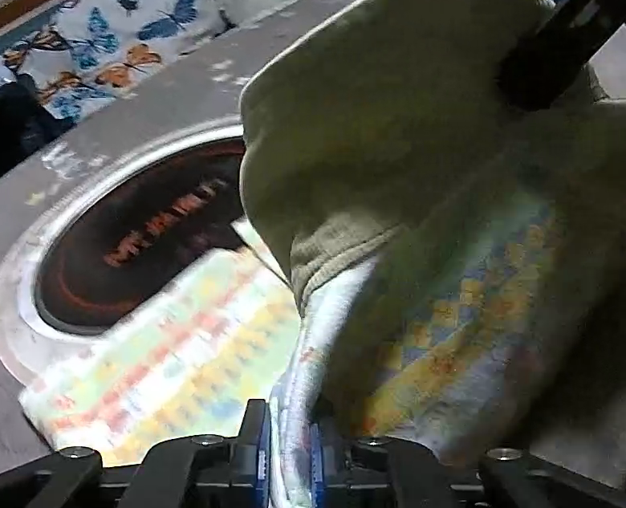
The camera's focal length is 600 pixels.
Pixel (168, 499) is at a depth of 7.9 centimetres.
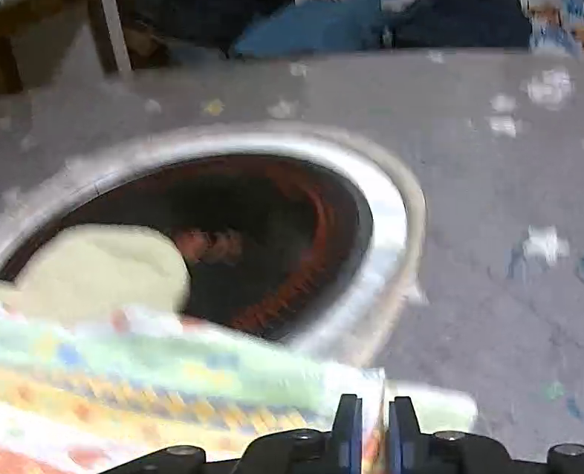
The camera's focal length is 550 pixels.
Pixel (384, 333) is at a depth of 20.7 centimetres.
